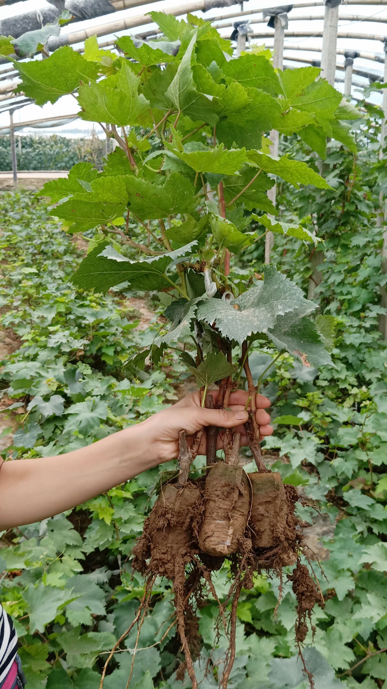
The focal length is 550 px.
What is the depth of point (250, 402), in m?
0.77
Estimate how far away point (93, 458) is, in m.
0.82
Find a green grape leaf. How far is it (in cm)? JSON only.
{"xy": [124, 268], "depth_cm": 67.6}
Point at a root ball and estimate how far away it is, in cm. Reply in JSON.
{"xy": [224, 510], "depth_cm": 72.8}
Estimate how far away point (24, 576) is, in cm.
105.2
